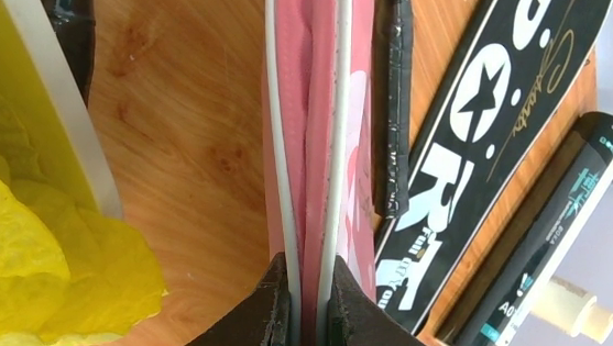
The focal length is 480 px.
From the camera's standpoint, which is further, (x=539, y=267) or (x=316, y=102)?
(x=539, y=267)

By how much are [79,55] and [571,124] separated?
0.684 metres

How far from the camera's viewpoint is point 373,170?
1.290ft

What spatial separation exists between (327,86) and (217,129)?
5.79 inches

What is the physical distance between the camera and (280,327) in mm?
88

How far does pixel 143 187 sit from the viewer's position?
0.259m

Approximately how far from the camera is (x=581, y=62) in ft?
1.845

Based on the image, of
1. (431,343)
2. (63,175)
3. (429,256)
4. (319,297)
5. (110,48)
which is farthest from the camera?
(431,343)

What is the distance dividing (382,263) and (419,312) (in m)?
0.136

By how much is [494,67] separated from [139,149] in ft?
1.108

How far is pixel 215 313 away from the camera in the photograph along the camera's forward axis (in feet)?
1.081

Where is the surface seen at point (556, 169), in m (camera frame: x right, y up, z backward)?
(0.349, 0.004, -0.657)

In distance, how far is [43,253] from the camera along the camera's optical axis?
0.368ft

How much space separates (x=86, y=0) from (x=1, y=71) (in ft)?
0.192

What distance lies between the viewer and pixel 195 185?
282 millimetres

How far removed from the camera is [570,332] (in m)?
0.671

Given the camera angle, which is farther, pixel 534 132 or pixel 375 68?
pixel 534 132

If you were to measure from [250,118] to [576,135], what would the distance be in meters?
0.559

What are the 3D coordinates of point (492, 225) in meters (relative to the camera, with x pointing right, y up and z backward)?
(0.246, -0.070, -0.622)

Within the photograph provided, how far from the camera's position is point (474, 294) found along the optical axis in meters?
0.621

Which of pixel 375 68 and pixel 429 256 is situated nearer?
pixel 375 68

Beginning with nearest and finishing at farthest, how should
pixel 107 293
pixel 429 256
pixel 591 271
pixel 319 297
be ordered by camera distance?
1. pixel 319 297
2. pixel 107 293
3. pixel 429 256
4. pixel 591 271

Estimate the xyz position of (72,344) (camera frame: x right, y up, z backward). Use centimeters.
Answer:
(-6.0, -4.4, -11.9)
